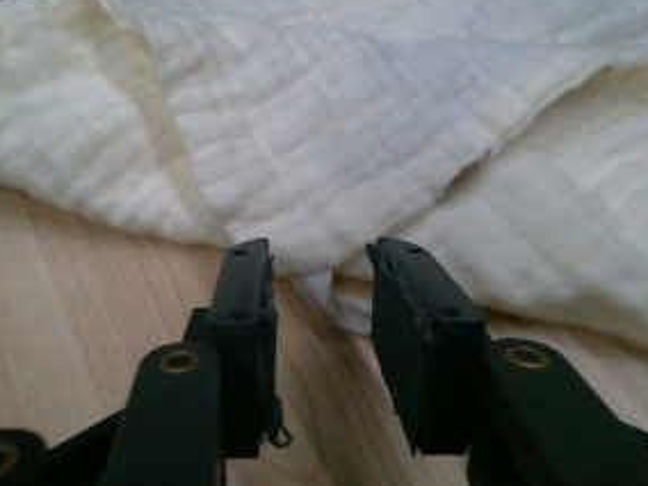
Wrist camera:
Tell me the distance from the camera to the point at (190, 85).
=> Depth: 121 millimeters.
Please estimate how far the point at (135, 290) lies from the point at (448, 71).
=> Straight line: 105 millimeters.
Is the point at (21, 3) in excess of 59 millimeters from the lens?
=> yes
